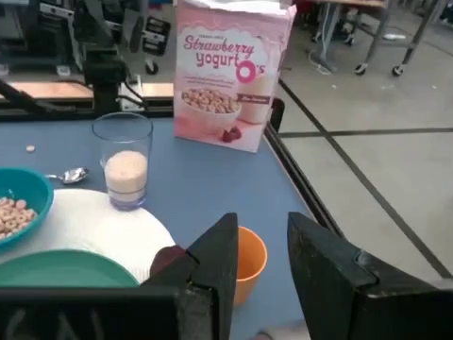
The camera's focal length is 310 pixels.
(1) What planar nudge makes the fingers point straight at the plate @ (55,268)? Report lengths in inches. Use a full sentence.
Solution: Relative to where the gripper currently aims, the plate @ (55,268) lies 9.4 inches left and 7.8 inches down.
(2) Forward distance along the gripper's pointing direction, fingertips to the plate @ (55,268)? Report lengths in inches. Use a full sentence.
Solution: Only counting the approach direction, the plate @ (55,268) is forward of the fingertip plane by 8.9 inches.
(3) fingertips to the orange cup, forward component along the tool axis only? Report lengths in inches. Use a full sentence.
Solution: The orange cup lies ahead of the gripper tips, along the gripper axis, by 9.0 inches.
